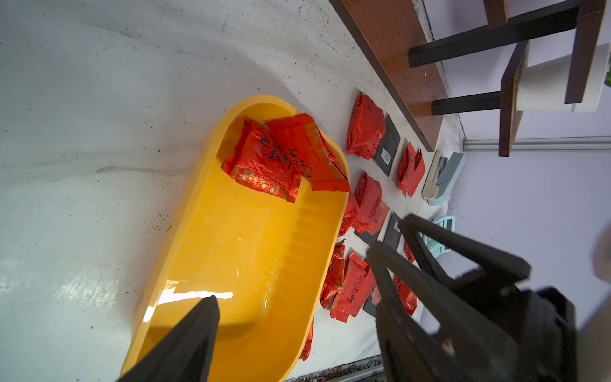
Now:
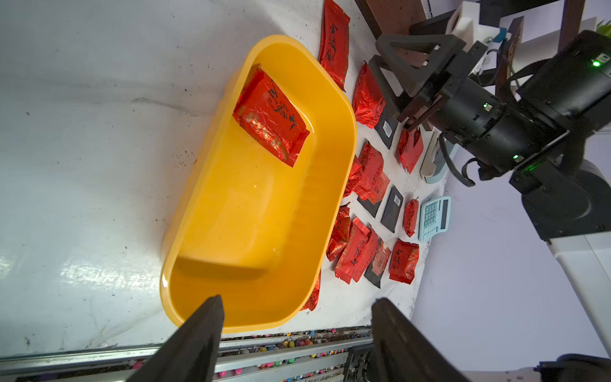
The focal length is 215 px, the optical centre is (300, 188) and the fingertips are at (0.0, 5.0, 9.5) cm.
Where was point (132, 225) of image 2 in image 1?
[98, 303]
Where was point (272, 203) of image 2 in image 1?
[260, 253]
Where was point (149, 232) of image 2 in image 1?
[119, 306]
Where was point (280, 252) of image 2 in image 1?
[269, 303]
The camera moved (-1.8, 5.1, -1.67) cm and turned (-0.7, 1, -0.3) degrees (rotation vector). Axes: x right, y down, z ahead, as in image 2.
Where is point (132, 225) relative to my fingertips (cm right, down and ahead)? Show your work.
Same point in image 1: (98, 303)
Lens distortion: small
Without the rotation = (98, 303) rotated by (0.7, -1, 0.3) degrees = (92, 300)
Parallax in y = 300 - 225 = 75 px
Pixels from centre = 300 - 188 = 112 px
Depth = (focal length * move down - pixels from centre * move ahead) / parallax = (215 * 5.1 - 112 * (-1.67)) / 75 = (1096.5 - (-187.04)) / 75 = 1283.54 / 75 = 17.1 cm
Right of the camera ≈ -13.4 cm
Down from the camera ≈ 2.8 cm
From the fingertips = (right, down, depth) - fingertips = (-13.4, 2.8, 17.1) - (0.0, 5.0, 9.5) = (-13.4, -2.2, 7.6) cm
If I closed now, would that point be between the fingertips? no
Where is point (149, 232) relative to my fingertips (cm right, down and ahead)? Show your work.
Same point in image 1: (119, 306)
Lens distortion: small
Without the rotation = (119, 306) rotated by (0.7, -1, 0.3) degrees = (113, 303)
Parallax in y = 303 - 232 = 71 px
Pixels from centre = 303 - 188 = 115 px
Depth = (focal length * move down - pixels from centre * move ahead) / parallax = (215 * 5.1 - 115 * (-1.67)) / 71 = (1096.5 - (-192.05)) / 71 = 1288.55 / 71 = 18.1 cm
Right of the camera ≈ -12.7 cm
Down from the camera ≈ 3.5 cm
From the fingertips = (right, down, depth) - fingertips = (-12.7, 3.5, 18.1) - (0.0, 5.0, 9.5) = (-12.7, -1.5, 8.6) cm
If I closed now, would that point be between the fingertips? no
